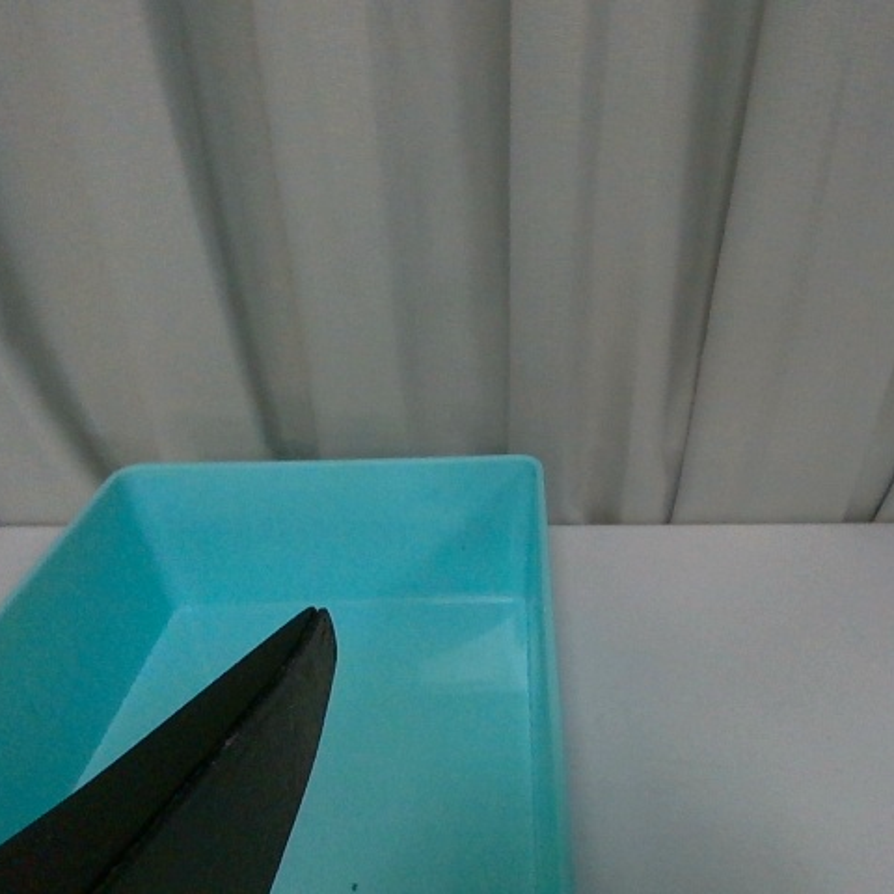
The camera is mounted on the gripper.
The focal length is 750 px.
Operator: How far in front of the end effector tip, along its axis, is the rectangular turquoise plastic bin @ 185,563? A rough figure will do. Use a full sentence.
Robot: In the gripper's forward direction, the gap from the tips to the rectangular turquoise plastic bin @ 185,563 measures 28 cm.
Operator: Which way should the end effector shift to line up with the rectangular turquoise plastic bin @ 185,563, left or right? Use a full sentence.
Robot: To line up with the rectangular turquoise plastic bin @ 185,563, the gripper must shift left.
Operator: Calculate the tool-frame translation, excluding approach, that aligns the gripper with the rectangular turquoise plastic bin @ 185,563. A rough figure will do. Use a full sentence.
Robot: The sideways and vertical offset from the gripper's axis to the rectangular turquoise plastic bin @ 185,563 is 23 cm to the left and 21 cm down.
